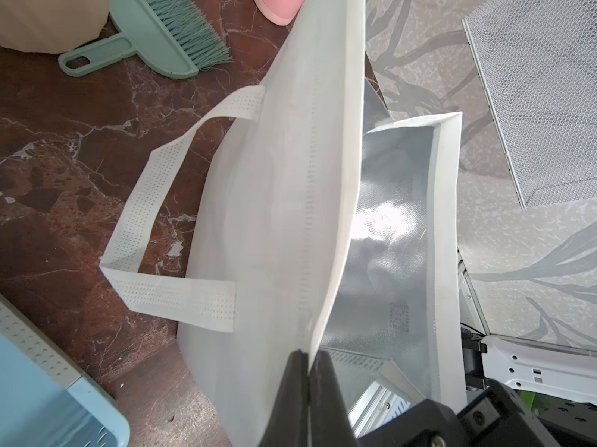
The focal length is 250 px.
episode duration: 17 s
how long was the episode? 17 s
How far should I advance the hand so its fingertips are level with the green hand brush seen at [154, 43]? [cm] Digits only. 33
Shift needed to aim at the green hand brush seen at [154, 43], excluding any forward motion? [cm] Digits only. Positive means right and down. [-20, -14]
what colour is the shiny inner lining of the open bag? silver
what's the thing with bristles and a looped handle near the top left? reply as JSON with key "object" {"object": "hand brush"}
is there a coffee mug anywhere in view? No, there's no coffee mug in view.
